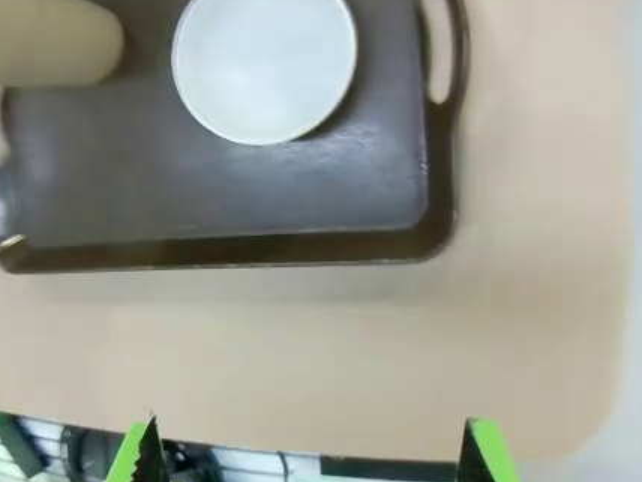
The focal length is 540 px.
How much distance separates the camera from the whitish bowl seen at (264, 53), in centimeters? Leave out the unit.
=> 35.7
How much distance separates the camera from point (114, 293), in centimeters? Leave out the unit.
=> 43.6
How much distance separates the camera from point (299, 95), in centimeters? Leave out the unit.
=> 35.7
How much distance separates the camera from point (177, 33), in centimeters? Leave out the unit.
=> 33.4
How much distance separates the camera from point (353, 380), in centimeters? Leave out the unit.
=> 40.1
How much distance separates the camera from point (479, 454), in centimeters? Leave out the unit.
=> 11.6
